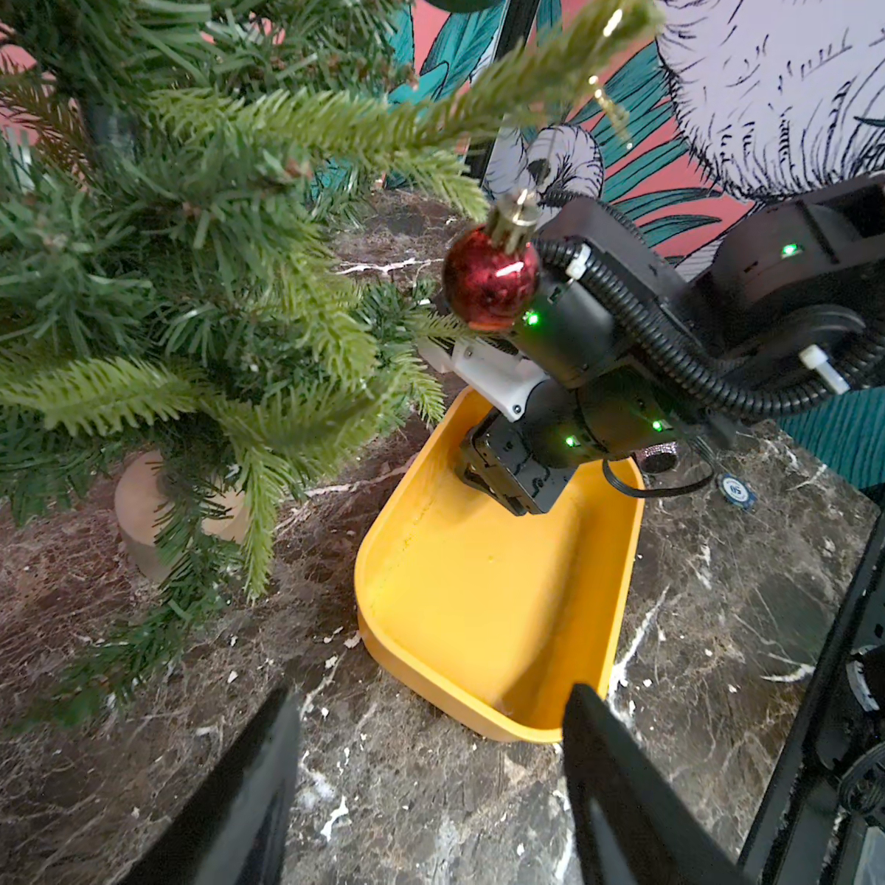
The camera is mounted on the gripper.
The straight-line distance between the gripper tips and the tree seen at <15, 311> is 140 mm.
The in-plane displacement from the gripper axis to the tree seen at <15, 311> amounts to 109 mm left and 55 mm up.
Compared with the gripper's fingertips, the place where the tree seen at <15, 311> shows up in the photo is higher.
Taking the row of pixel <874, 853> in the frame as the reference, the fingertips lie above it.
